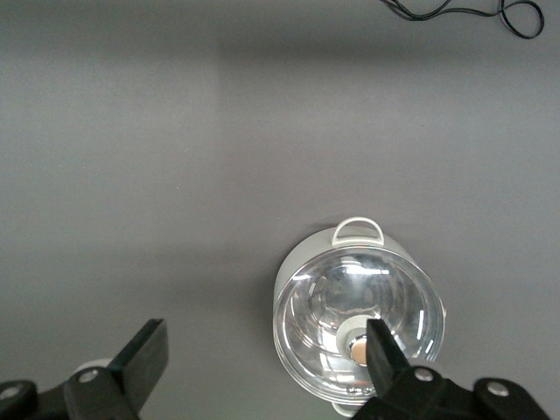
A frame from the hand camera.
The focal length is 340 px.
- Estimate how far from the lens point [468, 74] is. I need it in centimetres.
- 54.5 centimetres
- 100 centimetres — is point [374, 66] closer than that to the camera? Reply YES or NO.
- YES
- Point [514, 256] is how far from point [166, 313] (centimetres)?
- 62.9 centimetres
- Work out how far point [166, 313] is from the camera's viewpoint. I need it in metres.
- 0.619 metres
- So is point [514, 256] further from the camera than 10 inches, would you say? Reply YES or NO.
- YES
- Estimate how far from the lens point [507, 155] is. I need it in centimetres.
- 56.3 centimetres
